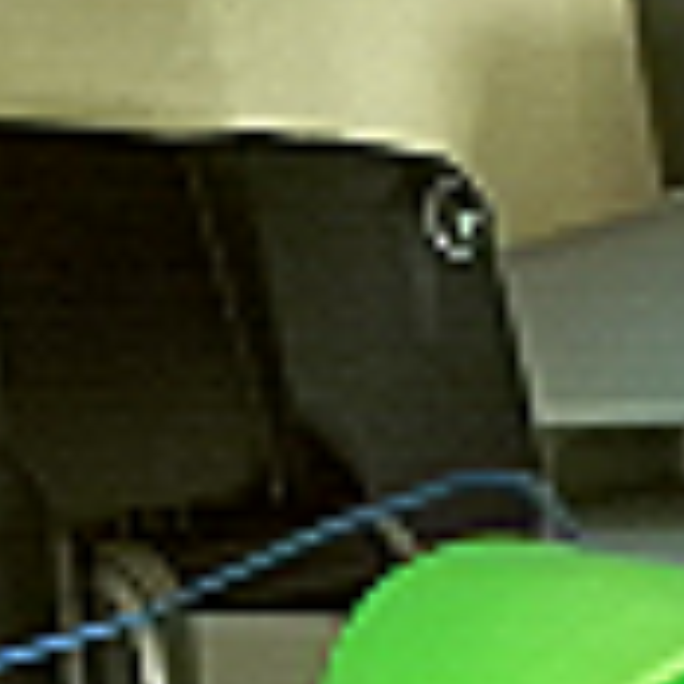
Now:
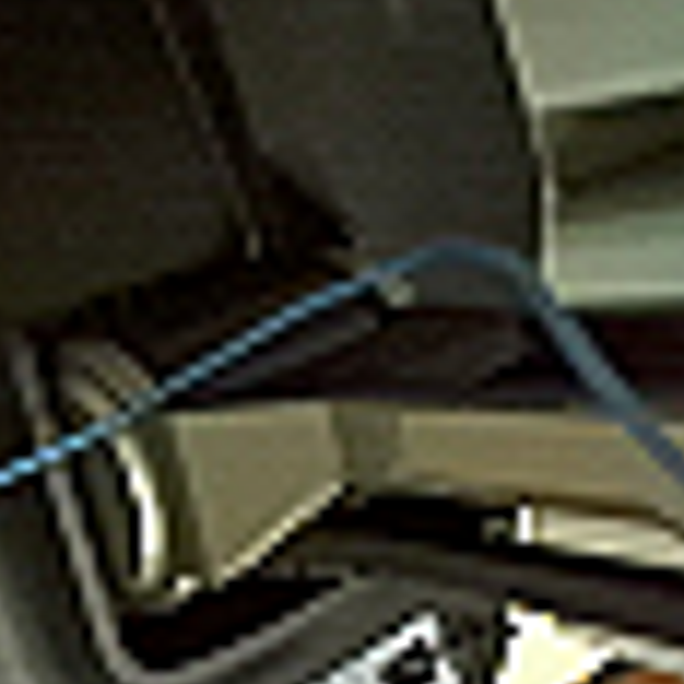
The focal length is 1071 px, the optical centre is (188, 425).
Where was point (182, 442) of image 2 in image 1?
[201, 641]
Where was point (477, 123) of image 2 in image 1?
[488, 411]
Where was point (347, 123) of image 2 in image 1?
[374, 398]
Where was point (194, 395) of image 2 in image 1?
[222, 597]
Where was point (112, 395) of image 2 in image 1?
[139, 589]
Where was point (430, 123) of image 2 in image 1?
[446, 410]
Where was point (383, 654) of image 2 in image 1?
out of view
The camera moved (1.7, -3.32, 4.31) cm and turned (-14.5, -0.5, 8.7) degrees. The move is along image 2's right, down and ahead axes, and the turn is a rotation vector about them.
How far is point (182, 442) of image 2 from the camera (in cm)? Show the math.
In image 1: (201, 641)
Lens distortion: small
With the camera's turn undone = (201, 641) rotated by (14.5, 0.5, -8.7) degrees = (222, 363)
Parallax in y = 363 - 442 = -79 px
Pixels from centre = 363 - 425 = -62 px
Depth = (focal length * move down - pixels from centre * move ahead) / parallax = (1071 * (-3.32) - (-62) * 4.31) / (-79) = (-3555.72 - (-267.22)) / (-79) = -3288.5 / (-79) = 41.6 cm
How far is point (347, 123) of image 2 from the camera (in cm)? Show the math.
In image 1: (374, 398)
Lens distortion: small
With the camera's turn undone = (374, 398) rotated by (14.5, 0.5, -8.7) degrees = (364, 89)
Parallax in y = 89 - 123 = -34 px
Pixels from centre = 89 - 425 = -336 px
Depth = (focal length * move down - pixels from centre * move ahead) / parallax = (1071 * (-3.32) - (-336) * 4.31) / (-34) = (-3555.72 - (-1448.16)) / (-34) = -2107.56 / (-34) = 62.0 cm
